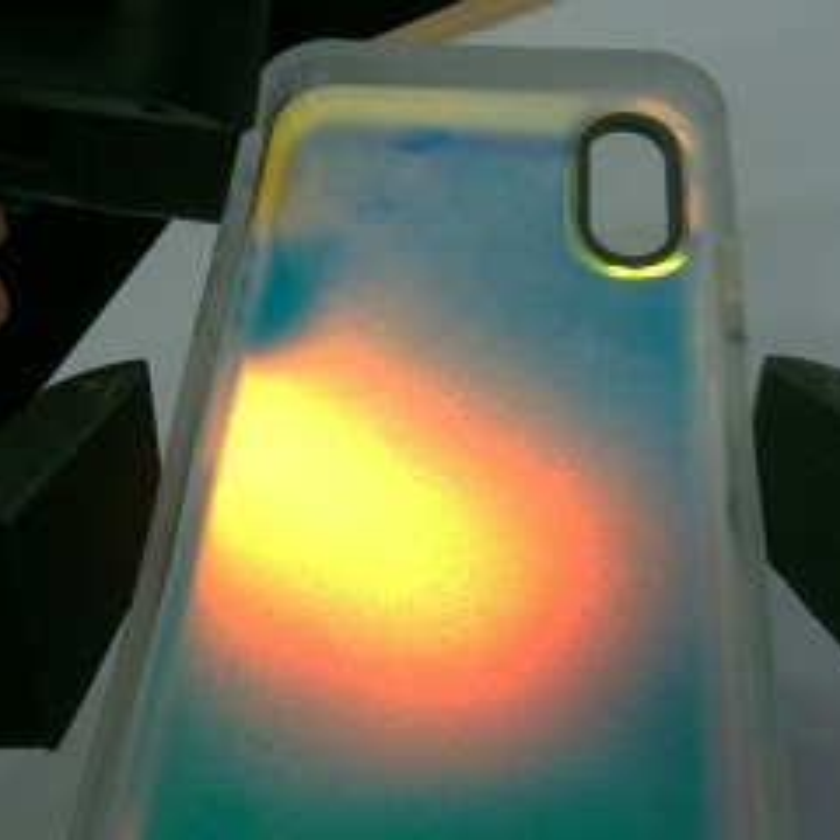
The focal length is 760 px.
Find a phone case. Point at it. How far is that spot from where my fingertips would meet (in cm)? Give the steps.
Where the fingertips would meet: at (457, 464), depth ≈ 11.2 cm
Phone case: at (442, 649), depth ≈ 7.8 cm
Ahead = object depth − fingertip depth = 7.8 − 11.2 = -3.4 cm
Right of the fingertips ≈ -0.4 cm
Down from the fingertips ≈ 1.7 cm
Straight-line distance = √(ahead² + right² + down²) = √((-3.4)² + (-0.4)² + 1.7²) = 3.8 cm
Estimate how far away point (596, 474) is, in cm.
8.5
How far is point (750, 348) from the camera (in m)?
0.179
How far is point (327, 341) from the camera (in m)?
0.093
